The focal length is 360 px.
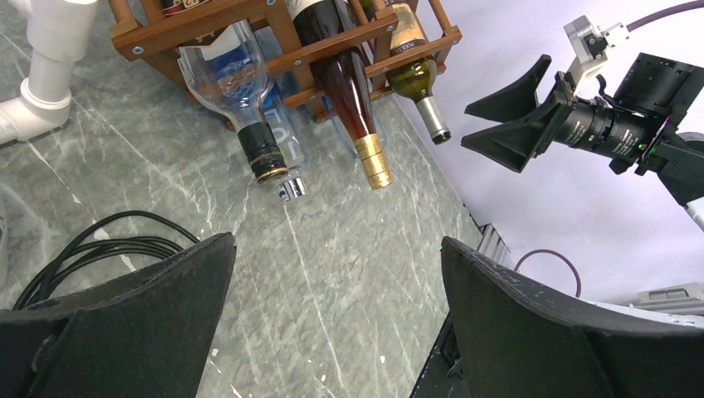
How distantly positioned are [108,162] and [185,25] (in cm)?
18.9

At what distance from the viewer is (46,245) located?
30.8 cm

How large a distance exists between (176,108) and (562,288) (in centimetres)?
89.0

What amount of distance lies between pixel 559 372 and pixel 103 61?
490mm

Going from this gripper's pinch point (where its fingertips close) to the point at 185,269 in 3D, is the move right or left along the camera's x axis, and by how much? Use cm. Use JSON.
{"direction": "left", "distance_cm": 4.3}

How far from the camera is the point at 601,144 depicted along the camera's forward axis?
0.427 metres

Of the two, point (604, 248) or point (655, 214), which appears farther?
point (604, 248)

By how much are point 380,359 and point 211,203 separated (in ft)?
1.039

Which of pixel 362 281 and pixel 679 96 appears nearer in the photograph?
pixel 679 96

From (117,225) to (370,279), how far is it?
341 millimetres

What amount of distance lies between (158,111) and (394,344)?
0.449m

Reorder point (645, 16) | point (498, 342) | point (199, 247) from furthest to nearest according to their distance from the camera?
1. point (645, 16)
2. point (199, 247)
3. point (498, 342)

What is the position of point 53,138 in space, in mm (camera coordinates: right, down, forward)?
(-284, -60, 338)

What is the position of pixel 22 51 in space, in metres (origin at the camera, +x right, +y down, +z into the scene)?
(-0.320, -0.146, 0.346)

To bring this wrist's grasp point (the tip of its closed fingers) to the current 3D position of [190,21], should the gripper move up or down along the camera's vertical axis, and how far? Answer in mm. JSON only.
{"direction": "up", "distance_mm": 146}

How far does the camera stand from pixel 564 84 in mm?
400

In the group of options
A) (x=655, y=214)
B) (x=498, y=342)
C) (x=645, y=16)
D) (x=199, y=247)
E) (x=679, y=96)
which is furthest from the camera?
(x=655, y=214)

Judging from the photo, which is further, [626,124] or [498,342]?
[626,124]

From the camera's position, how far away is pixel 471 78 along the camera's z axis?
2.369 ft

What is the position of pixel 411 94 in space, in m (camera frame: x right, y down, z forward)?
(0.089, -0.157, 0.530)

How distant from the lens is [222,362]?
14.57 inches

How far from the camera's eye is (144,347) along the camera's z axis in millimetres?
85

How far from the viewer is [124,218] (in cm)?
35.4

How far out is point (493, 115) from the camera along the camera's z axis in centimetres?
51.7

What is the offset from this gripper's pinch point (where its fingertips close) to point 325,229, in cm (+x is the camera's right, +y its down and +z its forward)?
(-3.2, 2.3, 37.3)

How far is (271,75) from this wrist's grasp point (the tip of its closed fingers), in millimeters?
241

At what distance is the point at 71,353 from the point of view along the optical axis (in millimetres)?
63
